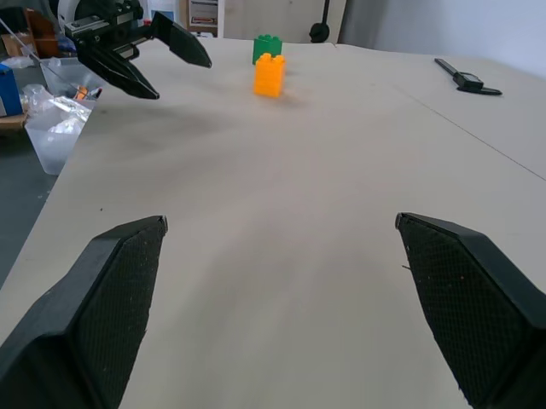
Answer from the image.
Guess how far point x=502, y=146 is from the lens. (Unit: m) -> 0.357
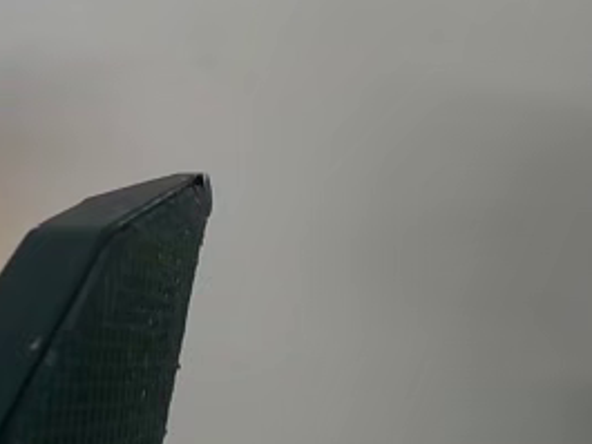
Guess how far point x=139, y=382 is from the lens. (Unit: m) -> 0.084
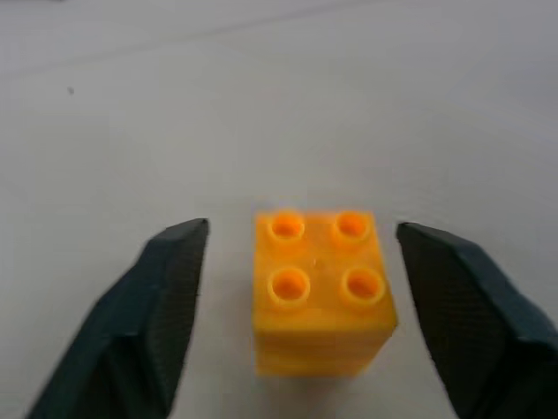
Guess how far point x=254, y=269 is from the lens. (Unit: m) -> 0.095
